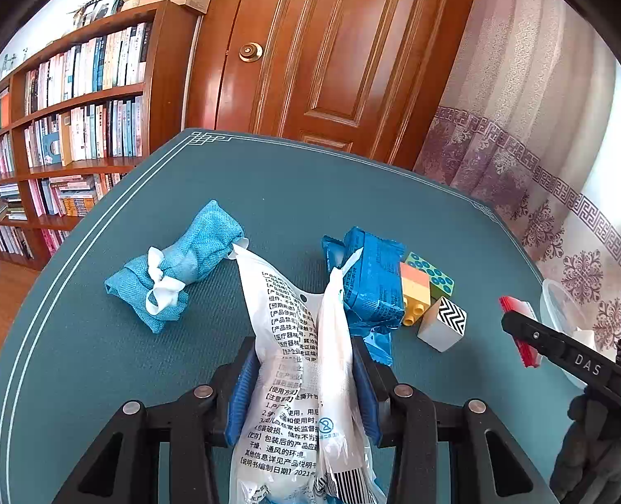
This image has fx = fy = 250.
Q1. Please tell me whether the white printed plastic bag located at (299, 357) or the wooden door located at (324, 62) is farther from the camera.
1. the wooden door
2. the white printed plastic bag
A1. 1. the wooden door

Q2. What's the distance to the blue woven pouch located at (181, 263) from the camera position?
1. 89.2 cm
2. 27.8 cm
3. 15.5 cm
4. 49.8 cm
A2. 3. 15.5 cm

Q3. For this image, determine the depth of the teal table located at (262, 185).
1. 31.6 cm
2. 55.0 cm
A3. 1. 31.6 cm

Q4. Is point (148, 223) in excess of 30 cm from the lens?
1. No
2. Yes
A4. 1. No

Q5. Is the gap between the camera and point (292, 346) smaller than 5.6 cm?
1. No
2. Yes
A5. 1. No

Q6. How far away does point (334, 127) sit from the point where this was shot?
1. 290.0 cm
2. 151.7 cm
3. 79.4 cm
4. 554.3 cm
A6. 3. 79.4 cm

